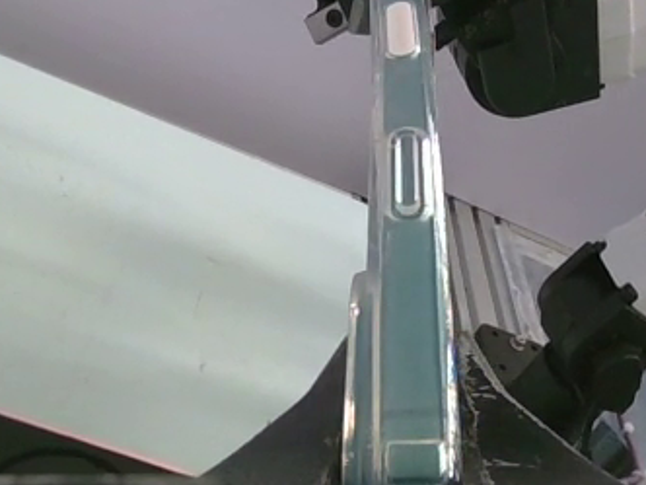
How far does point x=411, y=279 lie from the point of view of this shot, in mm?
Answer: 96 mm.
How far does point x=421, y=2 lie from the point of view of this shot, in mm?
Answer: 141 mm.
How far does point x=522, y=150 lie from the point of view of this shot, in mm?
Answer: 768 mm.
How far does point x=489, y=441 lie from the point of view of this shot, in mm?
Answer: 87 mm.
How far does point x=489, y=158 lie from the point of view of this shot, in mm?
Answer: 774 mm.
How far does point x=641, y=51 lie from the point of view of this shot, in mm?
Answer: 338 mm.
